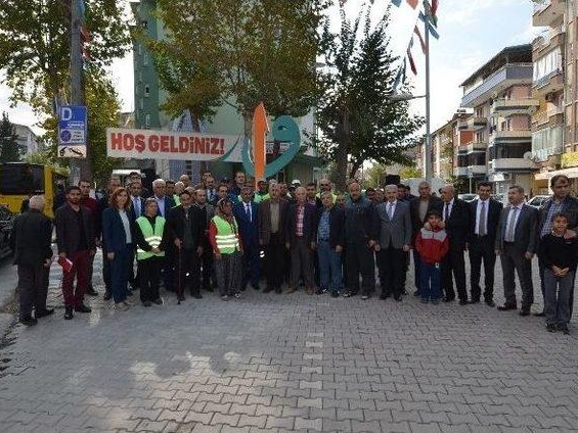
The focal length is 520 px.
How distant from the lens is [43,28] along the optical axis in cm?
2058

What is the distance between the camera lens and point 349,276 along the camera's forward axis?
9317 mm

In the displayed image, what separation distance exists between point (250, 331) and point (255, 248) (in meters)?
3.01

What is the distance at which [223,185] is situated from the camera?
946 cm

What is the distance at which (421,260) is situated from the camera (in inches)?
345

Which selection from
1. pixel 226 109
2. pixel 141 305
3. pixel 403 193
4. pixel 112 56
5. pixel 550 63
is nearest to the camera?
pixel 141 305

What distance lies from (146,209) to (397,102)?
49.2 feet

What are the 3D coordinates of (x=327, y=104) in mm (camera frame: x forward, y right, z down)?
(20206, 1520, -4385)

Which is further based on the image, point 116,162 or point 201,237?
point 116,162

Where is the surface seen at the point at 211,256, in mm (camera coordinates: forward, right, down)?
(9508, -1437, 747)

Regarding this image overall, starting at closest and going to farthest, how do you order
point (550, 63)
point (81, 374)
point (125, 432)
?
point (125, 432) < point (81, 374) < point (550, 63)

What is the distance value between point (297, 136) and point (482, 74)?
60201 millimetres

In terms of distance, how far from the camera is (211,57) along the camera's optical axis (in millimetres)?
16380

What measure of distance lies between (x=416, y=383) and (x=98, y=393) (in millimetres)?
3032

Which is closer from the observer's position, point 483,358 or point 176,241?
point 483,358

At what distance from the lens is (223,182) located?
9.83m

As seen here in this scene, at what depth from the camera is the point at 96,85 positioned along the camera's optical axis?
22207mm

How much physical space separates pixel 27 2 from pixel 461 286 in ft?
63.9

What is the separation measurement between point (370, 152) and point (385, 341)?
16137mm

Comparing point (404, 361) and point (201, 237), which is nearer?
point (404, 361)

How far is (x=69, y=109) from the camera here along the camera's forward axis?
10413mm

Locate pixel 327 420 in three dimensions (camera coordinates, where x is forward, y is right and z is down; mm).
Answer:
(4258, 320, 1684)

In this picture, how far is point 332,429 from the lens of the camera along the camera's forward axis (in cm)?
410
